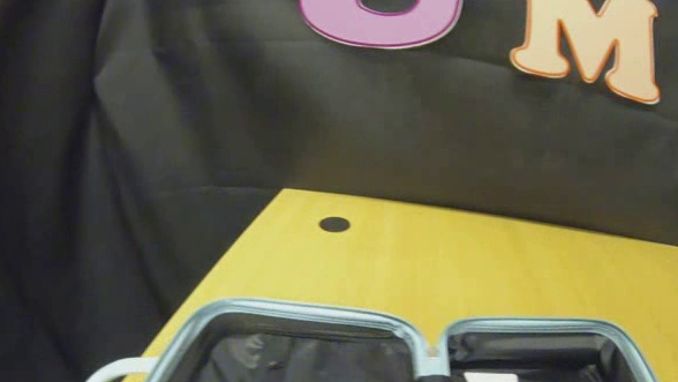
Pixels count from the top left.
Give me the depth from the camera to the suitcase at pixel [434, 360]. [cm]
26.3 cm
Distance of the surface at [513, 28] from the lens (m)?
0.524 m
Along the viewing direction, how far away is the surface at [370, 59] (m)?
0.597 m
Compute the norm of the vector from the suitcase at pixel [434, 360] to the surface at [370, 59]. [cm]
53.2 cm
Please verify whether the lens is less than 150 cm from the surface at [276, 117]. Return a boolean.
True
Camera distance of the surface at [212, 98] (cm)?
66.8 cm
